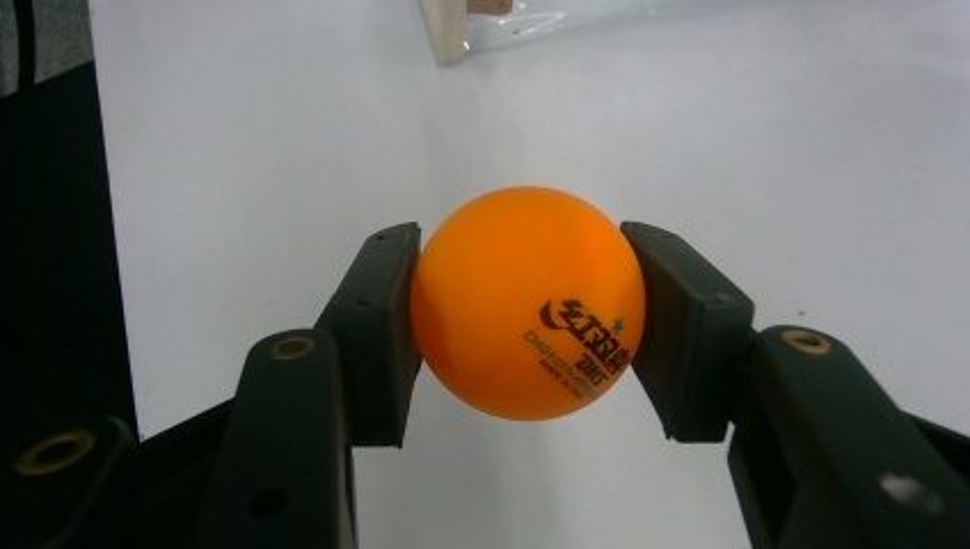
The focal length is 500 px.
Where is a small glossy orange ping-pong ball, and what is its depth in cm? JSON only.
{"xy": [529, 293], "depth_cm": 8.3}
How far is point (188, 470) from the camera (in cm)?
6.6
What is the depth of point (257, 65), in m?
0.225
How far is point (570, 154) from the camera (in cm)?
21.0
